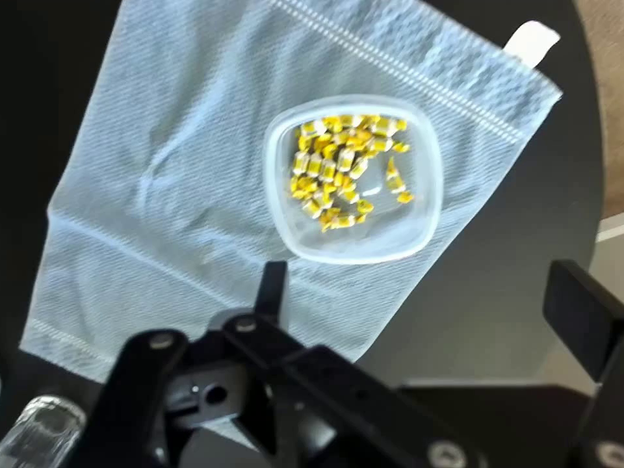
### Which is closer to where the photo was taken from, the surface at (155, 234) or the surface at (603, 177)?
The surface at (603, 177).

### Which is closer to where the photo was taken from, the surface at (499, 59) or the blue towel at (205, 169)?
The surface at (499, 59).

### Which is closer to where the photo was taken from, the surface at (509, 205) or the surface at (435, 29)?
The surface at (435, 29).

### How far into the scene is the surface at (416, 163), counting from the camera?
Approx. 19.9 inches.

